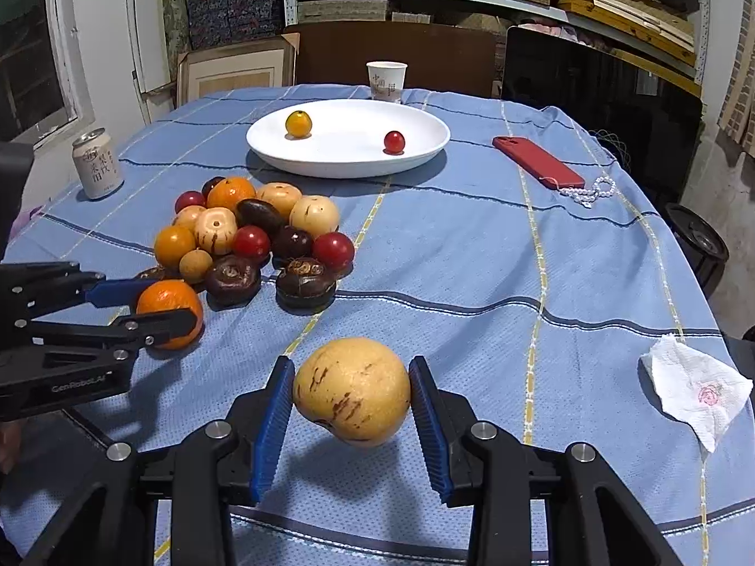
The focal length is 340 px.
Measured from the camera, is the white plate at 345,143 closer or farther than the speckled fruit at 351,387?
A. closer B. farther
B. farther

With respect to the white plate at 345,143, where is the small red fruit at 253,244 in depth from the camera: closer or farther?
A. farther B. closer
B. closer

To reach the speckled fruit at 351,387 in this image, which way should the white plate at 345,143 go vertically?
A. down B. up
A. down

which way does the red phone need to move to get to the small red fruit at 253,244? left or right?
A. right B. left
B. left

Given the white plate at 345,143, is the small red fruit at 253,244 down or up from it in the picture?
A. down B. up
A. down

Is the speckled fruit at 351,387 too wide to be grasped by fingers that can open only to 0.06 metres?
A. No B. Yes
A. No

With the red phone as the destination, does the small red fruit at 253,244 travel closer to the camera or farther from the camera?
A. closer B. farther
B. farther

Which way along the image's horizontal axis does the red phone need to go to meet the white plate at 345,143? Pick left or right.
A. left B. right
A. left

